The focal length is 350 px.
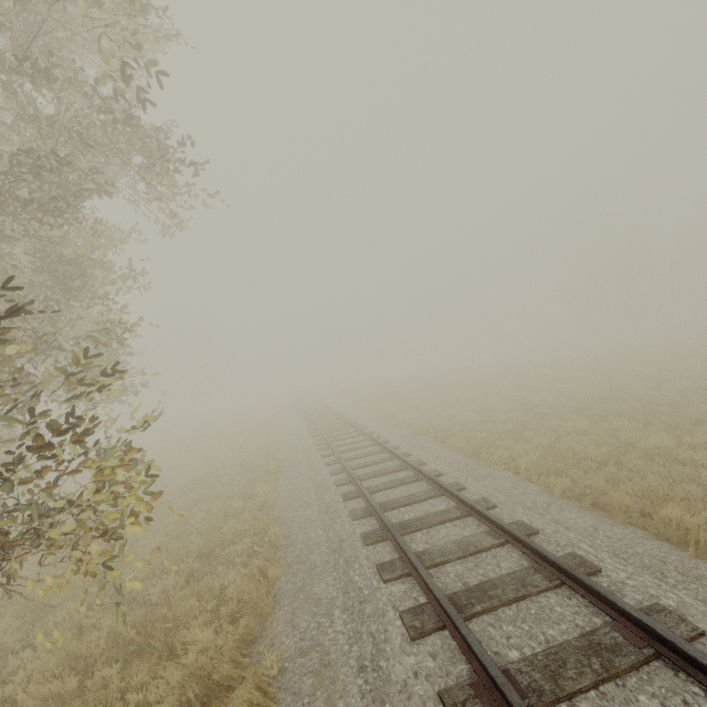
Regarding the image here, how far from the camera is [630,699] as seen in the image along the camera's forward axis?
2.84 metres

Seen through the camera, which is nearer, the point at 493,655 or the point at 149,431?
the point at 493,655

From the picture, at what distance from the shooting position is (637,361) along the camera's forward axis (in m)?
23.0

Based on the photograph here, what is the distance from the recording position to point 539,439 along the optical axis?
10.3 meters

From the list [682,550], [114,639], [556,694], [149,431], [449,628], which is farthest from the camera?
[149,431]

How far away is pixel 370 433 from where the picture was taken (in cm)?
1484

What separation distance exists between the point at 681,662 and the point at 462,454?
7.77 metres

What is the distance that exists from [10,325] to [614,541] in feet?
34.5

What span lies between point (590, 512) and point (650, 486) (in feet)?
4.16

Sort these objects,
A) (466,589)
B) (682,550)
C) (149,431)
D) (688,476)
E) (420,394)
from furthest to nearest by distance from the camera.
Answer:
(149,431) → (420,394) → (688,476) → (682,550) → (466,589)

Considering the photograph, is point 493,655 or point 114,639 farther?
point 114,639

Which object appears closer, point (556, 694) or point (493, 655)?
point (556, 694)

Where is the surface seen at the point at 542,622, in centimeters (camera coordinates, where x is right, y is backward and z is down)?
(201, -375, 285)

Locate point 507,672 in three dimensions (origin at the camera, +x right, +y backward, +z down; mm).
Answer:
(1395, -3199, 2884)

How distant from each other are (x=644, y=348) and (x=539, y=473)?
94.7ft

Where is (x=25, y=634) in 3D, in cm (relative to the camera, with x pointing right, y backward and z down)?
(-536, -578, 460)

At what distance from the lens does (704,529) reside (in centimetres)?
496

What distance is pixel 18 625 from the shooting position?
6.07 meters

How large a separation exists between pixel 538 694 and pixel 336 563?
345cm
